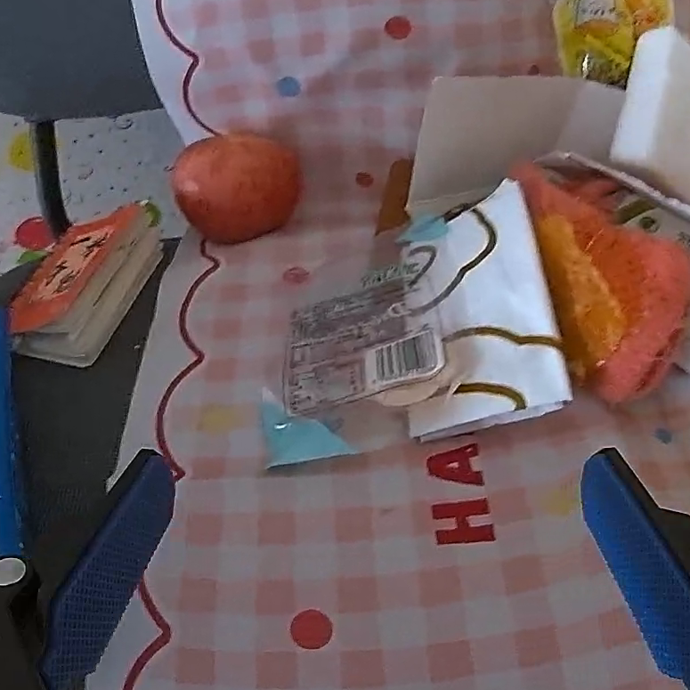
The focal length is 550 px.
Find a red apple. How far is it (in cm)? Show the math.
Pixel: (238, 182)
Endpoints: (236, 133), (236, 242)
Apparent size = 242 − 133 = 109 px
Physical size ≈ 6.8 cm
Depth = focal length × physical size ÷ apparent size = 550 × 6.8 ÷ 109 = 34.3 cm
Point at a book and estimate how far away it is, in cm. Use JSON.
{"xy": [85, 286], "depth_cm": 26.4}
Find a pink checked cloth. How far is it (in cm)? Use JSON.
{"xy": [396, 652], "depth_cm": 16.3}
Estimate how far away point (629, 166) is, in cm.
27.7
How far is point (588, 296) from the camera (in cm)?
21.4
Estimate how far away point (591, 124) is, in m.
0.324
